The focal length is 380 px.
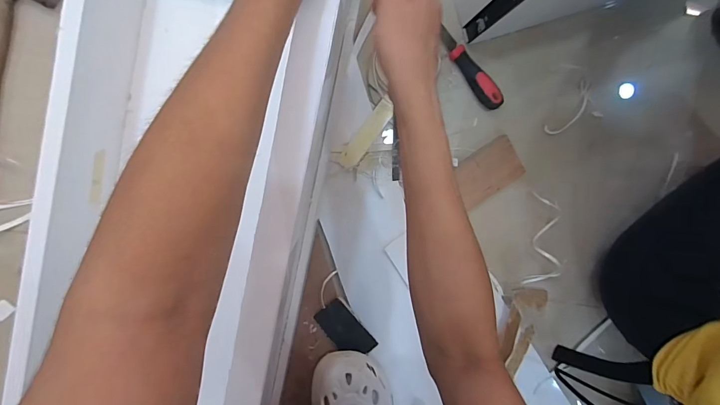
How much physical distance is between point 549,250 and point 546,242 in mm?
15

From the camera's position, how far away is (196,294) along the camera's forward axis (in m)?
0.181

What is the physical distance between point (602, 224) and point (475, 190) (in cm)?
23.3

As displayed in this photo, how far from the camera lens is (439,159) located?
30.3 cm

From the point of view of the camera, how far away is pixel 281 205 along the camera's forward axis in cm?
29.8

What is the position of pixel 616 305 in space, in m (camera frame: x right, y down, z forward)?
(0.385, 0.156, 0.567)

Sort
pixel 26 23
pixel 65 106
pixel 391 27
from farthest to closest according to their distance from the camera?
pixel 26 23
pixel 65 106
pixel 391 27

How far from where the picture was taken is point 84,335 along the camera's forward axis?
0.148 m

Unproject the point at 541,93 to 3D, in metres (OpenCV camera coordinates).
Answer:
(0.276, -0.166, 0.575)

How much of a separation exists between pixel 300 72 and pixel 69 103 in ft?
0.895

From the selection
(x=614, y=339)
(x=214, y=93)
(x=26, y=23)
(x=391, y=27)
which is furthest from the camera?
(x=614, y=339)

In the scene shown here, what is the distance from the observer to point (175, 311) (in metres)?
0.169

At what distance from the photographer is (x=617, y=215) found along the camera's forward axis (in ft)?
2.020

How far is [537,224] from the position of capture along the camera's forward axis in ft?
1.992

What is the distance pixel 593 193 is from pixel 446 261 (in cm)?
43.4

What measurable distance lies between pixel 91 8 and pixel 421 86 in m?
0.364

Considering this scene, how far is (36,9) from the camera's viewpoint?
489 millimetres

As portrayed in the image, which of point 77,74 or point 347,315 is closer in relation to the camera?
point 77,74

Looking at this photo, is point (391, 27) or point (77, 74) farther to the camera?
point (77, 74)

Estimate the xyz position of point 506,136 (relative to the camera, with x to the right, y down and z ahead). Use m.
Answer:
(0.221, -0.100, 0.568)

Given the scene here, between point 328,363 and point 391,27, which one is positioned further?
point 328,363

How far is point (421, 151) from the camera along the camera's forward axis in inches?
11.97

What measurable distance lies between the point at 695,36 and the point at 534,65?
1.048ft
